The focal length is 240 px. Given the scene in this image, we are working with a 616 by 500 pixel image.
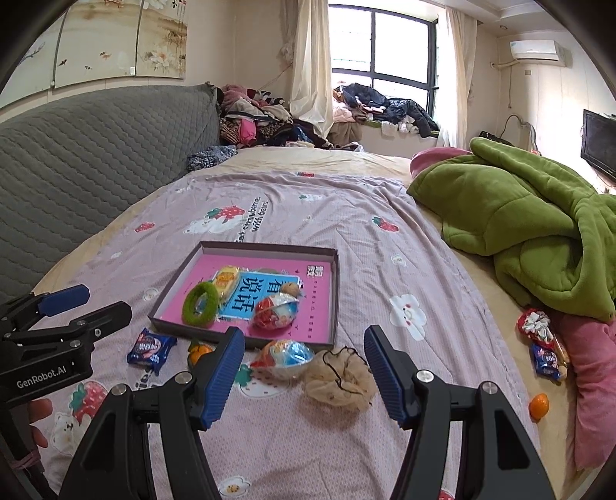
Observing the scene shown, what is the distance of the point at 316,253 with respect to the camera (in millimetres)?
476

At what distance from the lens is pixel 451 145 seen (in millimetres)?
2070

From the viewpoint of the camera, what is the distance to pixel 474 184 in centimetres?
48.2

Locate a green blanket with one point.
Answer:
(531, 227)

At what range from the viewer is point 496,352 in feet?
0.917

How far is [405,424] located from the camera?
0.061 m

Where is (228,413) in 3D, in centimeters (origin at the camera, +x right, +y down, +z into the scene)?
(-9.1, 17.1, 23.2)

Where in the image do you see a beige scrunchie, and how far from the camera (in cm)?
(340, 380), 23.1 cm

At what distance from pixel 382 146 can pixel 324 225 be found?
2.399 m

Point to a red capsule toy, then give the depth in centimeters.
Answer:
[274,312], 32.0 centimeters

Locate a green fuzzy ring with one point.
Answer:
[200, 303]

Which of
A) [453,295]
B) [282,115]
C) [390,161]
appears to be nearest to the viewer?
[453,295]

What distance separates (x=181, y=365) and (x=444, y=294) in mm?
464

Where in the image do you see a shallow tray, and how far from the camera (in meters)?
(335, 292), 0.397 meters

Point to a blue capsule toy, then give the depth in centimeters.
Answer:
(286, 355), 25.8 centimeters

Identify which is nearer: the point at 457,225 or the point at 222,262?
the point at 222,262

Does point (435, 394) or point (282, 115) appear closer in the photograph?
point (435, 394)

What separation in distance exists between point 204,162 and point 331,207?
0.933m

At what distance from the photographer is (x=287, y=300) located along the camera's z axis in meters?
0.332

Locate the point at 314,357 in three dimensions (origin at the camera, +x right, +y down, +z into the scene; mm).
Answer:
(11, 106, 272)

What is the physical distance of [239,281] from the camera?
1.387ft

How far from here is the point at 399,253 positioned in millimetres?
499

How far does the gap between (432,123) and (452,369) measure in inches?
122.15
